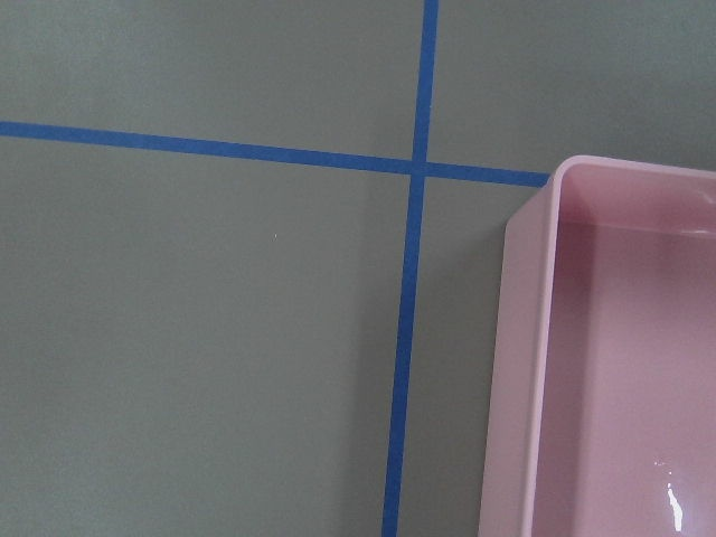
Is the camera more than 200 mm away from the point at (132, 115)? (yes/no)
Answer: Yes
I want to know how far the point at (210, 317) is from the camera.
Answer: ~343 mm
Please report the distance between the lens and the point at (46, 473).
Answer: ~331 mm
